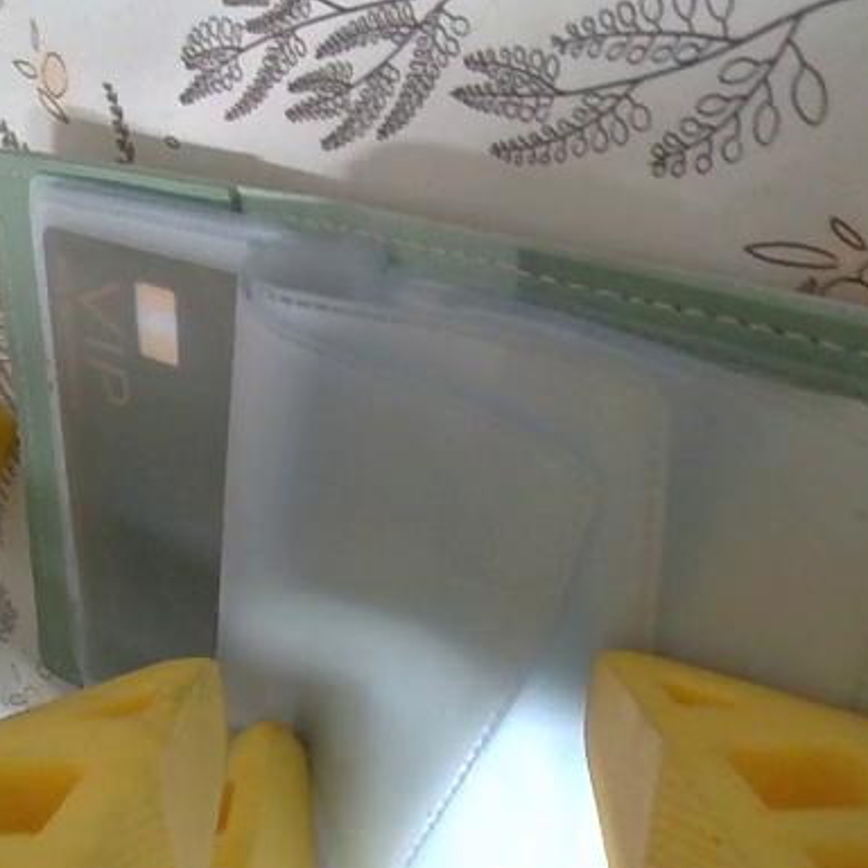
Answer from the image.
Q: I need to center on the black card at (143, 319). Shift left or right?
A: Left, I think.
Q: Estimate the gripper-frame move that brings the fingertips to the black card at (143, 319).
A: It's 1.4 inches left, 0.9 inches up and 1.8 inches forward in the gripper's frame.
